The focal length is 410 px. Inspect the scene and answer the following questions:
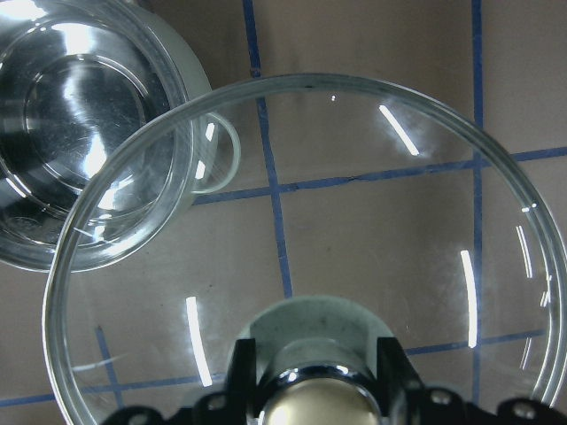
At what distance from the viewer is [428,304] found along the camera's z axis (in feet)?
1.694

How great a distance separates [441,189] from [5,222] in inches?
17.74

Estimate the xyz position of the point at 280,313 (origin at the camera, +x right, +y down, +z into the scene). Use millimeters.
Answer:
(-2, 38, 154)

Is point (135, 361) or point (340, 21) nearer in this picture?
point (340, 21)

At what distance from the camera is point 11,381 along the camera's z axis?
1.762ft

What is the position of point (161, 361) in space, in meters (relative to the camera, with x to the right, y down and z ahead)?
(-0.160, 0.193, 0.533)

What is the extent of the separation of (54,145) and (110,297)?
194 mm

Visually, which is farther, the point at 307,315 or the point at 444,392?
the point at 307,315

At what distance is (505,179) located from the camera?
0.188 metres

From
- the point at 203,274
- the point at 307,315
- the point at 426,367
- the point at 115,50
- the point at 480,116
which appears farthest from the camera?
the point at 426,367

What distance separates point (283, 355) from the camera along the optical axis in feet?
0.470

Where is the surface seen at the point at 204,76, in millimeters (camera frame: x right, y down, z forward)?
(-78, -130, 394)

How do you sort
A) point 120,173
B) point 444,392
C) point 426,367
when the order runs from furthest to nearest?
point 426,367 → point 120,173 → point 444,392

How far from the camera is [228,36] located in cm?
43.0

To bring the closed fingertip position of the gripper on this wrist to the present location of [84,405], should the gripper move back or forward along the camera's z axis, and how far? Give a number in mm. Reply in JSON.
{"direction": "forward", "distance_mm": 36}

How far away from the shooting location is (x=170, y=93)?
32.3 centimetres

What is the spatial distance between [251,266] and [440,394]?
398mm

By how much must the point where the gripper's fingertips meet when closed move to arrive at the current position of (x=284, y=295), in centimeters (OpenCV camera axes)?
(-1.2, 4.5, 35.0)

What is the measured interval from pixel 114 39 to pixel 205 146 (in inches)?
5.45

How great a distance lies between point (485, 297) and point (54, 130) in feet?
1.739

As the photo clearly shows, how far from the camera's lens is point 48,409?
0.550 m

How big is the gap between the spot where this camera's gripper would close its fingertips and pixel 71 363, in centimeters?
12.1

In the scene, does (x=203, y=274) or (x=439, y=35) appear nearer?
(x=439, y=35)

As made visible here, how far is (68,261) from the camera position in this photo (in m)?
0.186

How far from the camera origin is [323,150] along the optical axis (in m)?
0.464

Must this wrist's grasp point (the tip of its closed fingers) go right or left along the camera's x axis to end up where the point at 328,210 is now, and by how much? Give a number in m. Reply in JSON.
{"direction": "right", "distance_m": 0.038}

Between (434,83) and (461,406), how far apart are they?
406mm
